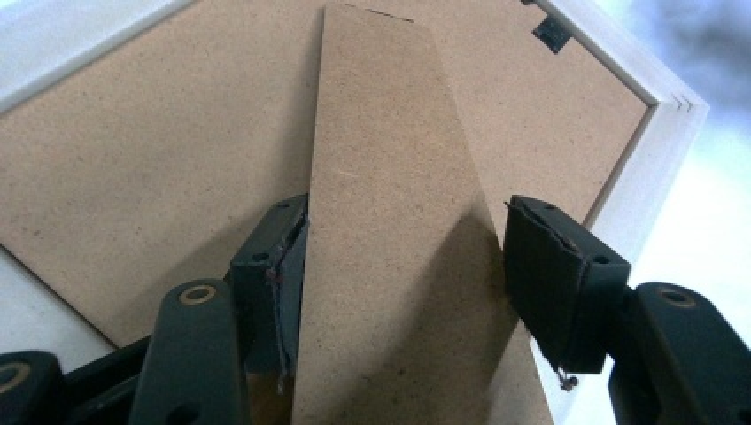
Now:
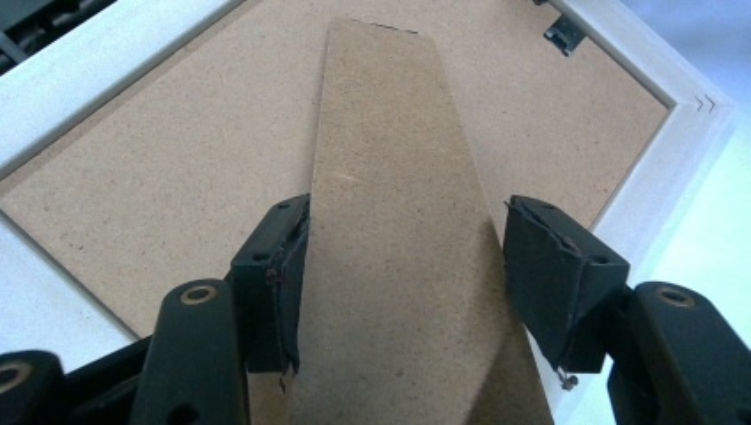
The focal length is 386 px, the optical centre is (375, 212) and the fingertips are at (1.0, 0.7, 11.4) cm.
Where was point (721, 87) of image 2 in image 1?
[695, 90]
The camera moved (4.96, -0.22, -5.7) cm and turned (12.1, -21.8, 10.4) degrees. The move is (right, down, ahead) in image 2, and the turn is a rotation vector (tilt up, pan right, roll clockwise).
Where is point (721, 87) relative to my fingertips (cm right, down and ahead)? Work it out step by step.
In image 1: (695, 90)
Lens distortion: small
Corrected for the turn = (695, 90) rotated by (-12.1, 21.8, -10.4) degrees = (987, 38)
Parallax in x = 987 - 721 = 266 px
Pixels from centre = 987 - 375 = 612 px
Depth = (focal length * move right - pixels from centre * move ahead) / parallax = (386 * 4.96 - 612 * (-5.7)) / 266 = (1914.56 - (-3488.4)) / 266 = 5402.96 / 266 = 20.3 cm
Right of the camera: about 18.4 cm
Down from the camera: about -6.7 cm
Offset = (right, down, depth) - fingertips = (18.4, -6.7, 20.3) - (1.0, 0.7, 11.4) = (17.4, -7.4, 8.9) cm
If I closed now, would that point be between the fingertips? no
